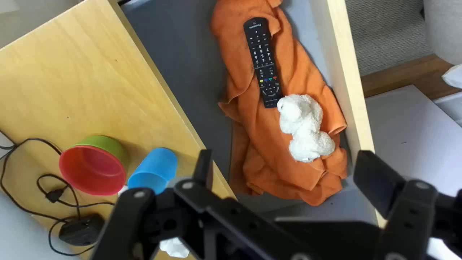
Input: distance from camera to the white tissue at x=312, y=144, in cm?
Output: Depth: 61 cm.
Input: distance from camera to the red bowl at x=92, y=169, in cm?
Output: Depth: 53 cm.
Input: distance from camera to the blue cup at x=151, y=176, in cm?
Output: Depth: 45 cm.
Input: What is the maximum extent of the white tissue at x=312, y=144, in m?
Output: Probably 0.16 m.
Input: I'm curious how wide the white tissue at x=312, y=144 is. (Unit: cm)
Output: About 9 cm.
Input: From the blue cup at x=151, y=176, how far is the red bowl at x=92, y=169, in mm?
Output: It comes to 166 mm.
